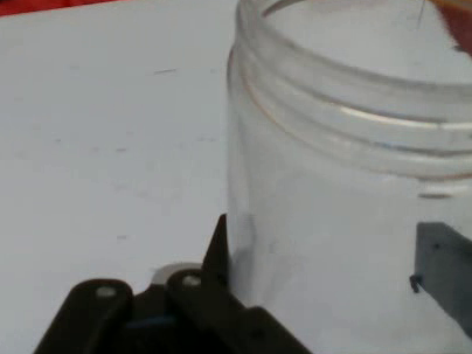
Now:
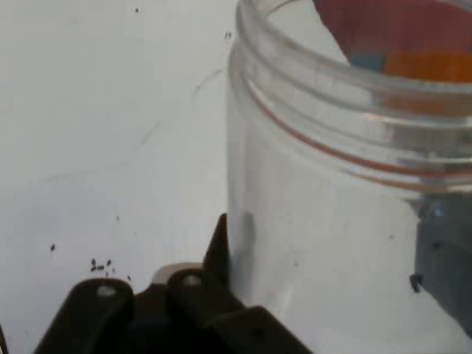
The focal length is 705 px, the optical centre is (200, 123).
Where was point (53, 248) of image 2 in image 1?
out of view
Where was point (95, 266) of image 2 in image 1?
out of view
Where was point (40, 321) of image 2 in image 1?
out of view
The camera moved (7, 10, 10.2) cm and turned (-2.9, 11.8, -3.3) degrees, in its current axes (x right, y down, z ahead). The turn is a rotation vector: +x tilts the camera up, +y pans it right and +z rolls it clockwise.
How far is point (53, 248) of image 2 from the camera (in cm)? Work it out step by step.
In image 1: out of view, so can't triangulate
Estimated depth ≈ 33.5 cm
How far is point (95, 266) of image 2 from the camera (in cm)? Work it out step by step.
In image 1: out of view, so can't triangulate
Estimated depth ≈ 32.8 cm
